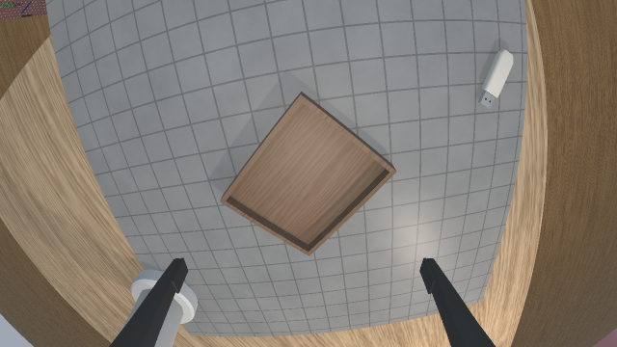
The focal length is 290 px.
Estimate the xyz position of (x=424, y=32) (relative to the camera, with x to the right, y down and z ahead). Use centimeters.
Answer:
(8.9, -10.8, 19.2)

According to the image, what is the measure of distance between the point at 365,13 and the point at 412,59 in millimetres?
50

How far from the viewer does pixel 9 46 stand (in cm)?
66.9

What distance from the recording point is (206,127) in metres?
0.228

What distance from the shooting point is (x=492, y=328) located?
385mm

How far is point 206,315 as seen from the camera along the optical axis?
0.344 metres

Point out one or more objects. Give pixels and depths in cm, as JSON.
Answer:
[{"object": "USB stick", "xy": [496, 77], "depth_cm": 19.7}, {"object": "tray", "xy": [307, 176], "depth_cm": 24.5}]

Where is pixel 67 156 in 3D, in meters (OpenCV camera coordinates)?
(-0.264, -0.018, 0.240)

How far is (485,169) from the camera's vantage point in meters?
0.245

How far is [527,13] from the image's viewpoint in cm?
17.7

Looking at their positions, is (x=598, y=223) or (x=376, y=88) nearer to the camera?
(x=376, y=88)

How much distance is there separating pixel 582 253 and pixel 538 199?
5.881ft

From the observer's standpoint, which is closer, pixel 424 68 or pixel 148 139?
pixel 424 68

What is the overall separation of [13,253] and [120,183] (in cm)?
221.0

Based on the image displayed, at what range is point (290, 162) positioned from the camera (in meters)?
0.239

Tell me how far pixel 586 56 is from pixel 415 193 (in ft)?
3.947

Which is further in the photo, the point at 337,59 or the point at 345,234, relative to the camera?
the point at 345,234

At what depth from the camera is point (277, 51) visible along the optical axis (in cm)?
20.1
